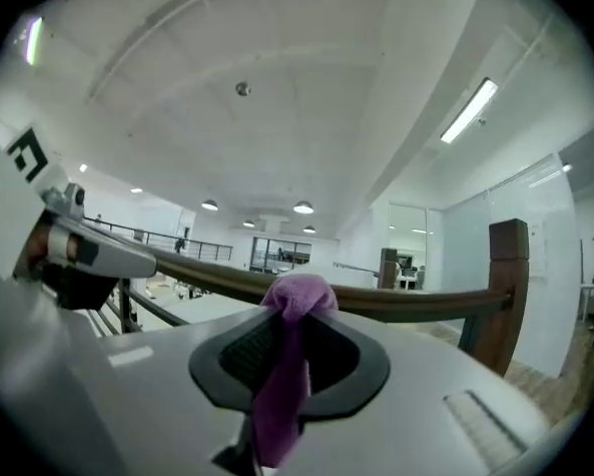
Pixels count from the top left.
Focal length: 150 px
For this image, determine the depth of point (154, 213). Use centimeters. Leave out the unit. 550
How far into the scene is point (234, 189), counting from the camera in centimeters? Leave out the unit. 556
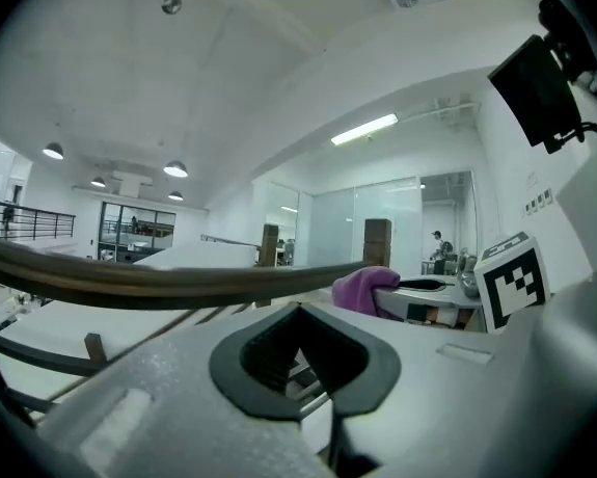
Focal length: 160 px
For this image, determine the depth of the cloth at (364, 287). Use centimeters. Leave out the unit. 19
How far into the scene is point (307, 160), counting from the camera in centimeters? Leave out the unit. 376
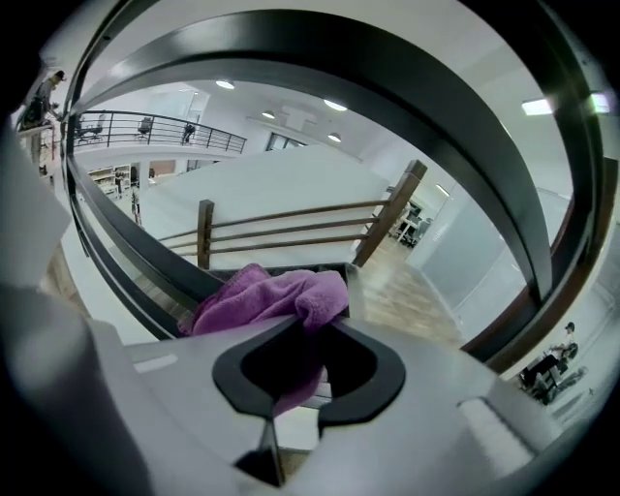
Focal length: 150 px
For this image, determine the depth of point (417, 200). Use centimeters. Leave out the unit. 587
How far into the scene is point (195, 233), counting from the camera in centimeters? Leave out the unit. 178
